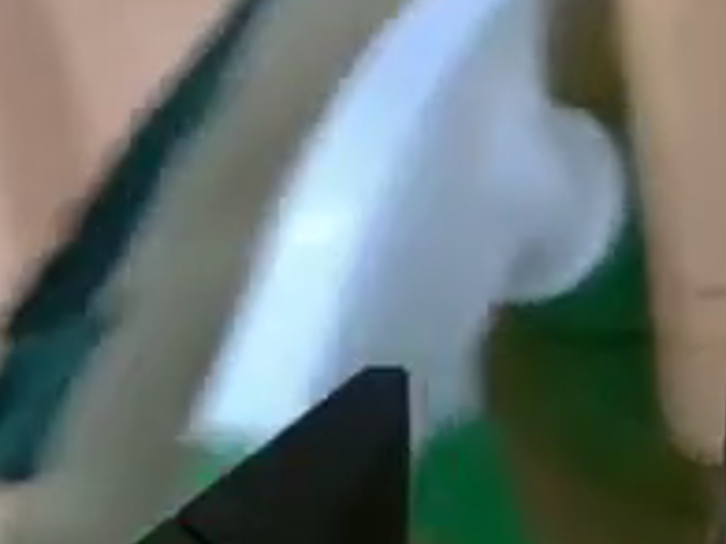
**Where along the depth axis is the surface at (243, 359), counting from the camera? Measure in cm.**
about 12.7 centimeters

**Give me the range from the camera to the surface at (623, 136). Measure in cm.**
about 16.1 centimeters

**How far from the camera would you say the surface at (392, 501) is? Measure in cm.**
about 9.1 centimeters

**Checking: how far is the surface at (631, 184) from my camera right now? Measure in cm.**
about 16.0 centimeters

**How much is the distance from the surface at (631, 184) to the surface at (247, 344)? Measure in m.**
about 0.061 meters

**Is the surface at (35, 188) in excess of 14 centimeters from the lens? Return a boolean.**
true

